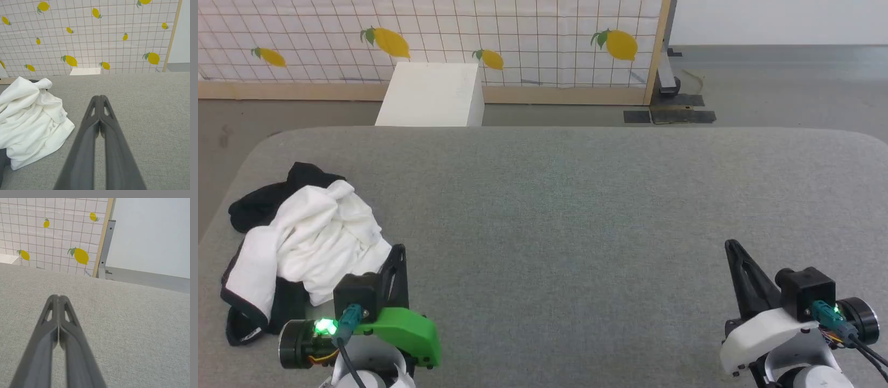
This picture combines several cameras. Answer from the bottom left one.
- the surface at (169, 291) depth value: 47.8 cm.
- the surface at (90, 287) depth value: 40.4 cm.
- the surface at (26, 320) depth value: 27.2 cm.
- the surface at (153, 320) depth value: 35.1 cm.
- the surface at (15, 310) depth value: 28.3 cm.
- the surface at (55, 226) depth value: 83.2 cm.
